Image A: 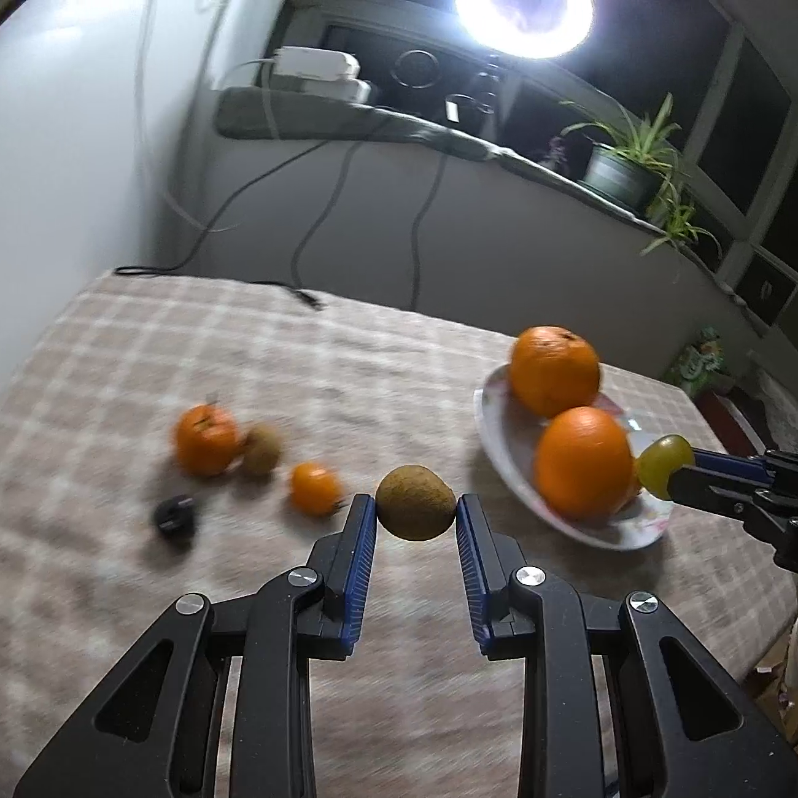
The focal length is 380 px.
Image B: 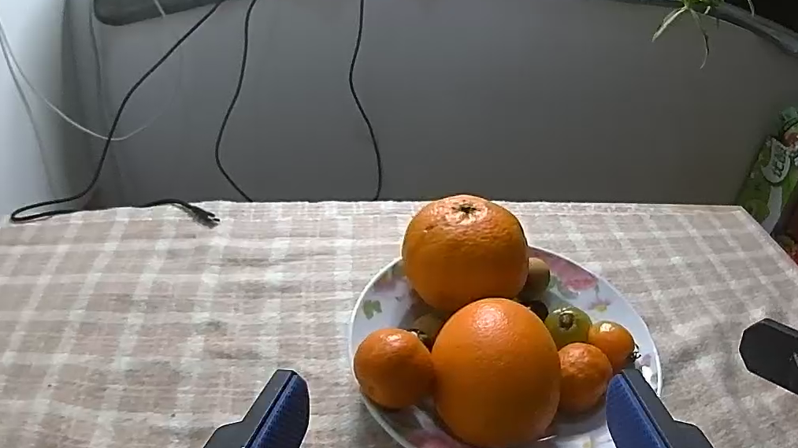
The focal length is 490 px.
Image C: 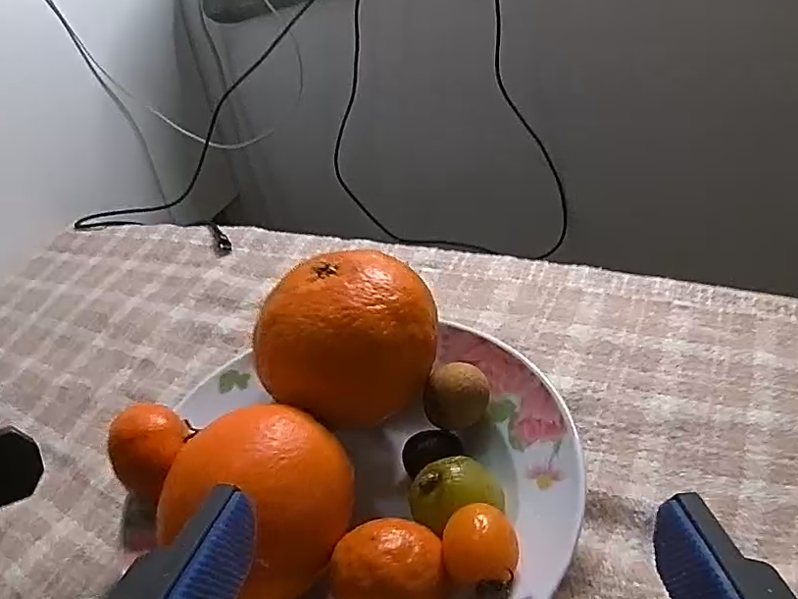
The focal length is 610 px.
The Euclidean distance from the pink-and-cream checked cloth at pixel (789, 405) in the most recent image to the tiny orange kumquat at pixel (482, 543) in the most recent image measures 0.164 metres.
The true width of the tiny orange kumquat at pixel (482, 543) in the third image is 0.024 metres.
